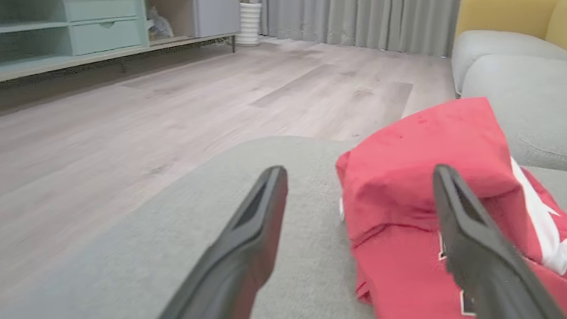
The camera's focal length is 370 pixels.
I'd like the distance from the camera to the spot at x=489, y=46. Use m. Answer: ~1.7 metres
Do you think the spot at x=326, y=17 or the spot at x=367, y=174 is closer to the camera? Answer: The spot at x=367, y=174
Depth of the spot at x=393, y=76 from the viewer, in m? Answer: ~2.5 metres
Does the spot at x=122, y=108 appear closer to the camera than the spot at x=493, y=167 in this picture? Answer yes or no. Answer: No
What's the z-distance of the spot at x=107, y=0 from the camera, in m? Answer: ~1.9 metres
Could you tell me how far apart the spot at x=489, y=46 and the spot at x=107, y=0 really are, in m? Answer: ~1.9 metres
